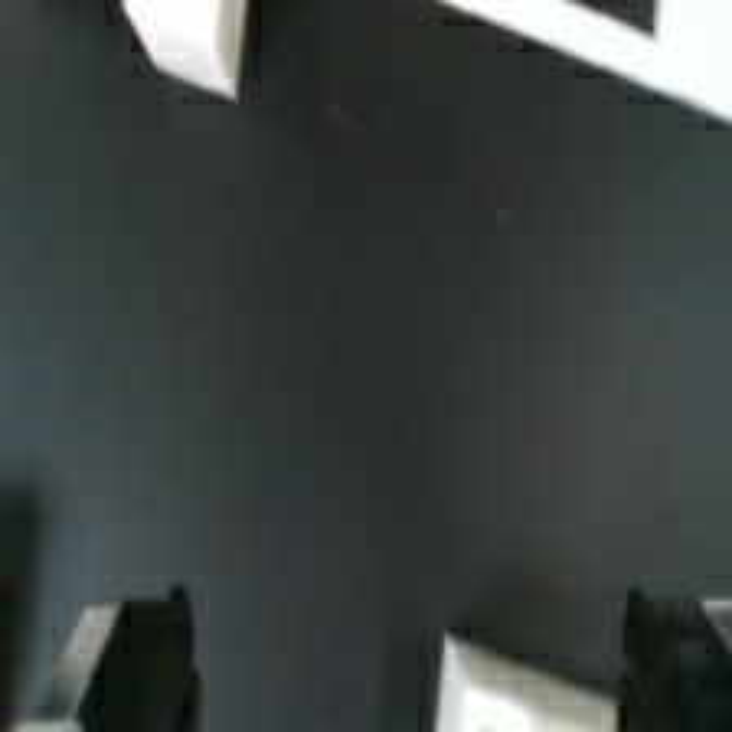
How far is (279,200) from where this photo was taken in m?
0.20

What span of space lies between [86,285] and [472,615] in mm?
164

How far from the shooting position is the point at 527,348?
205 mm

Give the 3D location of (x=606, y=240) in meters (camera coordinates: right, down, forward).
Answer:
(0.094, -0.027, 0.208)

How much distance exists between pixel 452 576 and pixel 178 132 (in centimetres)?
14.4

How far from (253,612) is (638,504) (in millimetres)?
153

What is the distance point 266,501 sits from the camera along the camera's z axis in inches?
7.79

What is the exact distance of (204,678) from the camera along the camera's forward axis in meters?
0.19

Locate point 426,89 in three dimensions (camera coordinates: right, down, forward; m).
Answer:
(0.022, -0.061, 0.207)

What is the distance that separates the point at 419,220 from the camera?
0.20 metres

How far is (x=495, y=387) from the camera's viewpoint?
0.20m

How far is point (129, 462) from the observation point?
19.6 cm

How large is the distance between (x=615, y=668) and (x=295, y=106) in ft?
0.58

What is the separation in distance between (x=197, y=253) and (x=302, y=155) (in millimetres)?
46

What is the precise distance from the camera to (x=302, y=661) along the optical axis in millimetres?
196

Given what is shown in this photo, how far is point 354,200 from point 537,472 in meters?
0.09

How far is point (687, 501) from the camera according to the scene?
0.677ft

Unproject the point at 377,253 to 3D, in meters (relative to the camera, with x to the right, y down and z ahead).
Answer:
(0.002, -0.024, 0.203)
